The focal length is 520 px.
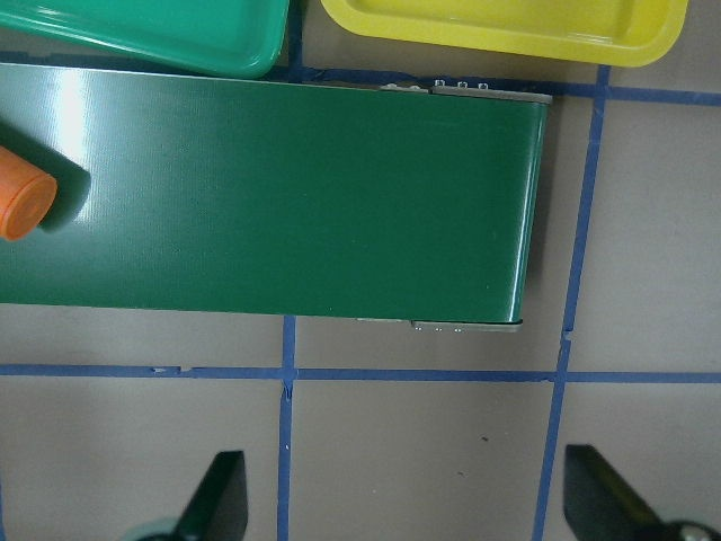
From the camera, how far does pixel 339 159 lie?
336mm

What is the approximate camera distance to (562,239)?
43.3 cm

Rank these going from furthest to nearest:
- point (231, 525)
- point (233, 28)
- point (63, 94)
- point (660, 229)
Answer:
point (660, 229) > point (233, 28) > point (63, 94) > point (231, 525)

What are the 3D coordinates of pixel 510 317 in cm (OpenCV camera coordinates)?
(10.3, 3.3, 36.6)

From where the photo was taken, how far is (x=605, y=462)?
13.2 cm

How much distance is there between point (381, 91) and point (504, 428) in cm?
31.2

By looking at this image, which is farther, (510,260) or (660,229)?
(660,229)

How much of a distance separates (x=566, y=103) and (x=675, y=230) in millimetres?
145

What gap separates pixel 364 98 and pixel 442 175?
0.070 metres

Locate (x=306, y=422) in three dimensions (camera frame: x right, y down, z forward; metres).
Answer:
(-0.048, 0.131, 0.453)

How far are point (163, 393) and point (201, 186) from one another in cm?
19.8

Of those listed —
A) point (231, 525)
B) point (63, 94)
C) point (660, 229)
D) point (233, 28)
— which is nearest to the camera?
point (231, 525)

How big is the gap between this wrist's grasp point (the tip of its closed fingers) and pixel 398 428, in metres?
0.312

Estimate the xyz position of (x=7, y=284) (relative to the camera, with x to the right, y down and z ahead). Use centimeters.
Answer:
(-23.0, 0.9, 33.7)

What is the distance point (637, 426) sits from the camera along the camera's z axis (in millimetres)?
479

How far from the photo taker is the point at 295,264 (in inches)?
13.67

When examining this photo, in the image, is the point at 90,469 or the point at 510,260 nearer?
the point at 510,260

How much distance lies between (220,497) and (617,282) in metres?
0.412

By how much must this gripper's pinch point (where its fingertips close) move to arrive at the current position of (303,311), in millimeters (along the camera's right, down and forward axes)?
(-52, -30, 193)

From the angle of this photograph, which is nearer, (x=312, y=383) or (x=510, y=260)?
(x=510, y=260)

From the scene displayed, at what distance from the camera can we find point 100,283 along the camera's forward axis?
0.340 metres

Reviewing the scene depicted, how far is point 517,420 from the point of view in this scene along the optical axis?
0.468 meters

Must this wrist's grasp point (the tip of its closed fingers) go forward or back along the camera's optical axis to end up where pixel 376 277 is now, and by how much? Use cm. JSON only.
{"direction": "forward", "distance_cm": 19.3}

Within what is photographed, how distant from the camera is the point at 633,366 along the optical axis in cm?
46.5

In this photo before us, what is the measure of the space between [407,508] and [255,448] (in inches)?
5.94

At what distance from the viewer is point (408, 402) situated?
456 millimetres

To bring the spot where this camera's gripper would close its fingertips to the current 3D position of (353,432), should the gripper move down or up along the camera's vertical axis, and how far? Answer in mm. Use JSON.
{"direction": "down", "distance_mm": 84}
